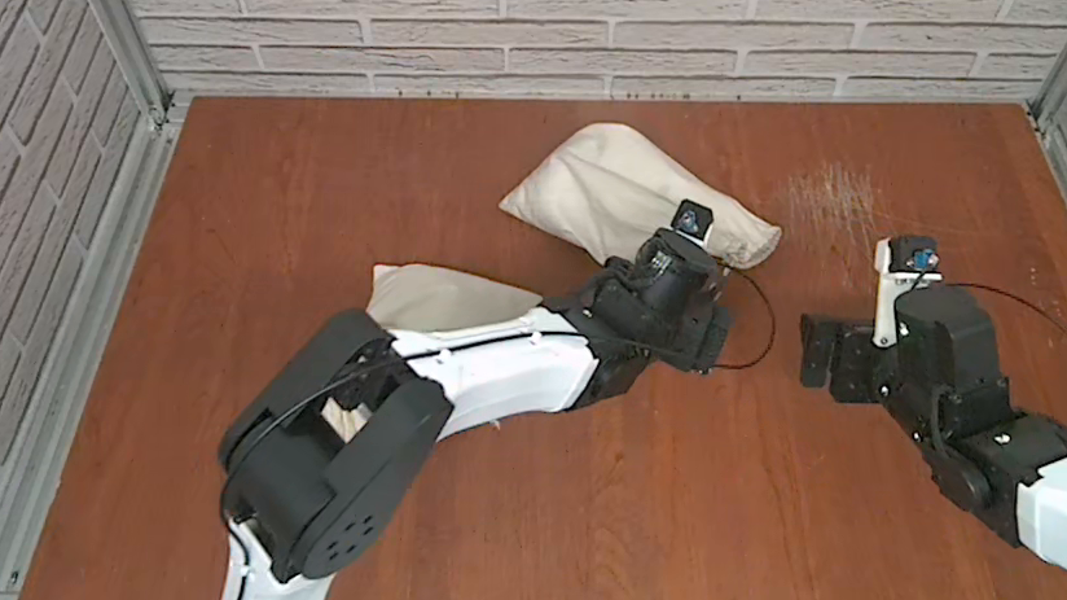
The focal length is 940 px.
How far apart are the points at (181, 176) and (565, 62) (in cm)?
50.1
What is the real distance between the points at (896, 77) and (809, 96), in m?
0.113
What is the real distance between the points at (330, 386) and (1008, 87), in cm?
105.8
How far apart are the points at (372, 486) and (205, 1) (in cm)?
82.5
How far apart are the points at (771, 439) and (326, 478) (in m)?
0.558
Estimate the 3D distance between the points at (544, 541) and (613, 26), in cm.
62.0
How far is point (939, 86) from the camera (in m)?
1.251
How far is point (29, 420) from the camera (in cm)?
99.4
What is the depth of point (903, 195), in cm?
114.6
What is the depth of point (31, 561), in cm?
86.1
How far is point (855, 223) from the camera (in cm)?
111.3
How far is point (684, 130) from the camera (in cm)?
121.3
